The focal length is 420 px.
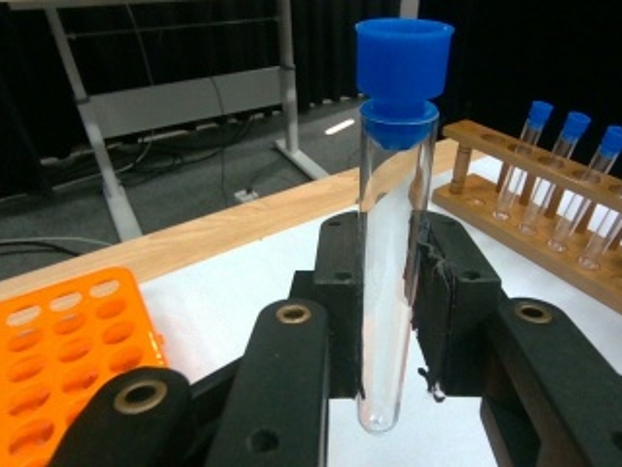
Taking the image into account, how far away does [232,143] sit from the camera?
2078 mm

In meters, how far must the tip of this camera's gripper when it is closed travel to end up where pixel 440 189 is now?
0.353

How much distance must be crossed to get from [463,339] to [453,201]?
0.368 meters

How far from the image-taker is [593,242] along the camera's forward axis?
33.1 cm

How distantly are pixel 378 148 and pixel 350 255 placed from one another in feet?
0.096

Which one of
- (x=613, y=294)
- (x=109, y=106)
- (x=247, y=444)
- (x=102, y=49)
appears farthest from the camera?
(x=102, y=49)

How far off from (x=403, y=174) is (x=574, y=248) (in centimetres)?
36.2

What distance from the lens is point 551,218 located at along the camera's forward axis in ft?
1.277

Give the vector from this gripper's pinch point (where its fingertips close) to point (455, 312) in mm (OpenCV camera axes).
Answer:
(7, 7, -38)

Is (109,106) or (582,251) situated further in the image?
(109,106)

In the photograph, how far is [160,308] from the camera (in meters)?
0.334

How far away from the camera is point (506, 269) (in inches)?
13.98

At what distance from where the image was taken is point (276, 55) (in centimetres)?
212.5

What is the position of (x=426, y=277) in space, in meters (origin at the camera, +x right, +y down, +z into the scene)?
(0.024, 0.009, 0.087)

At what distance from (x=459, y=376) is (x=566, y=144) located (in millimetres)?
314

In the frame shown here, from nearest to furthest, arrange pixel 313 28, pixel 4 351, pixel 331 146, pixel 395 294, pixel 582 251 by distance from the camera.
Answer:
pixel 395 294
pixel 4 351
pixel 582 251
pixel 331 146
pixel 313 28

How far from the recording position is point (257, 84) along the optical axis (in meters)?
1.758

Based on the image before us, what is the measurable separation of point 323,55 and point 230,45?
0.572 m

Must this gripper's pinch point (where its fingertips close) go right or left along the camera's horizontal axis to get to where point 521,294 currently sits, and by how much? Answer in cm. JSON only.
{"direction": "right", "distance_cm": 15.2}

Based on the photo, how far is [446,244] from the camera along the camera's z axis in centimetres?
8.5

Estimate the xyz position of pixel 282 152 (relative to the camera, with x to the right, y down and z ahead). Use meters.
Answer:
(-0.125, -0.372, 1.969)

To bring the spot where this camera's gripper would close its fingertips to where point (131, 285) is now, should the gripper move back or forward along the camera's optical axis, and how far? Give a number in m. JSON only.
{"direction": "forward", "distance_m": 0.175}

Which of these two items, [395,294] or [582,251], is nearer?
[395,294]

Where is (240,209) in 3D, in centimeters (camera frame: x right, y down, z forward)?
(-7.9, -2.7, 48.6)

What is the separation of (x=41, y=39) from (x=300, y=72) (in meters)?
1.137

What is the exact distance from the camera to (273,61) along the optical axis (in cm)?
213.0

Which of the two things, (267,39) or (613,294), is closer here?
(613,294)
